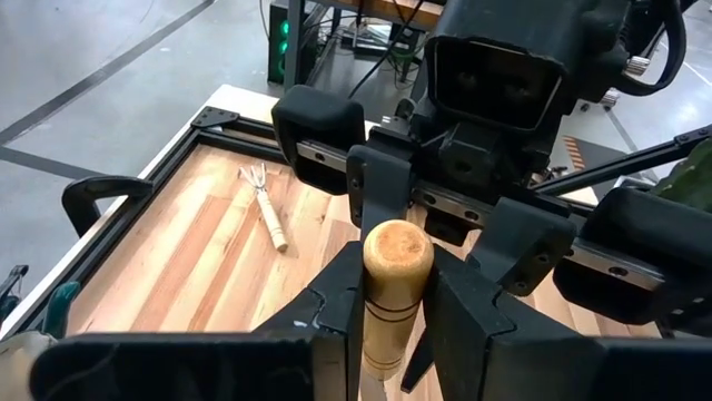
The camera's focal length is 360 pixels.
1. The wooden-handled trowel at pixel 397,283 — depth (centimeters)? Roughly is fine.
From where the picture was taken, the wooden-handled trowel at pixel 397,283 is about 8 centimeters away.
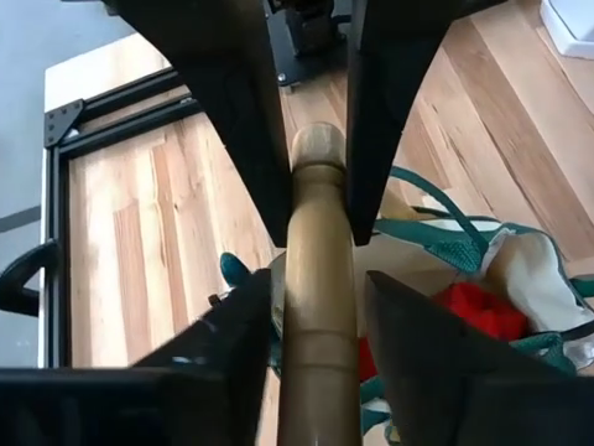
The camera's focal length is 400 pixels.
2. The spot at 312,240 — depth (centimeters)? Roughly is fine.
From where the picture was taken, the spot at 312,240 is about 10 centimeters away.
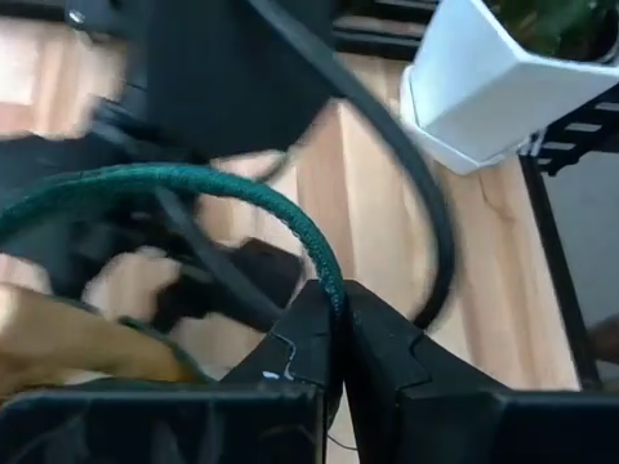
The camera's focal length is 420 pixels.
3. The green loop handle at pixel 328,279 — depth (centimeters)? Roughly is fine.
From where the picture was taken, the green loop handle at pixel 328,279 is about 10 centimeters away.
